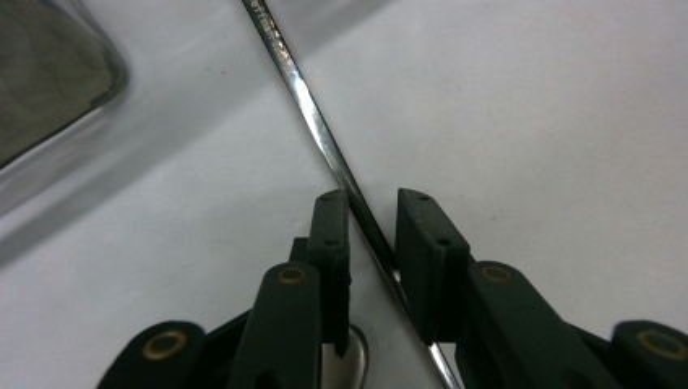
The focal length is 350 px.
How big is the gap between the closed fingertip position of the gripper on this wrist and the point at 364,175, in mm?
14

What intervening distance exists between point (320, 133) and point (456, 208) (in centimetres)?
5.0

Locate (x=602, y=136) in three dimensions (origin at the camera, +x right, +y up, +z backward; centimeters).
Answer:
(8.8, 2.0, -11.8)

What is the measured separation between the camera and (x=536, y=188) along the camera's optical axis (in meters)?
0.116

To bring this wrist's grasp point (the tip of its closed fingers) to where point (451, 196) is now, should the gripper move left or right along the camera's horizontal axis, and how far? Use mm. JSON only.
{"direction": "right", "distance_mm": 25}

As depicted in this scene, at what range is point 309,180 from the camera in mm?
111

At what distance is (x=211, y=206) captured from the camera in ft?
0.357

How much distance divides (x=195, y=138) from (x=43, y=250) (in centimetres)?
5.6

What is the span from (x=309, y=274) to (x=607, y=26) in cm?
13.3

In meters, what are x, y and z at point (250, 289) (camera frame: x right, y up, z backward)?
(-0.029, -0.029, -0.108)

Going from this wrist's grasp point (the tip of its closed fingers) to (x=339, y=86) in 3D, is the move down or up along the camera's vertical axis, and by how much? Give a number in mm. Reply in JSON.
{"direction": "up", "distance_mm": 42}

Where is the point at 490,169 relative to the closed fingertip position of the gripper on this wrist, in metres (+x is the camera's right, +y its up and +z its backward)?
(0.039, 0.016, -0.002)

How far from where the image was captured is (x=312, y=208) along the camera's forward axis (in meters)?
0.111

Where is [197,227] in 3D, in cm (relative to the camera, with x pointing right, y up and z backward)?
(-4.5, -1.0, -10.8)

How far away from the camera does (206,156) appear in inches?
4.31

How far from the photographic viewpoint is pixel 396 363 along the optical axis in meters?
0.110

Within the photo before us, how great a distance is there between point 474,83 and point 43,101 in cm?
12.4

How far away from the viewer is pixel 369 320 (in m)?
0.110

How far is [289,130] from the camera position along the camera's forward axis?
112 mm

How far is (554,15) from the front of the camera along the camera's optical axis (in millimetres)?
119

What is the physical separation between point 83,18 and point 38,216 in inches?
2.46

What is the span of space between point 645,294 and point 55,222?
189 mm
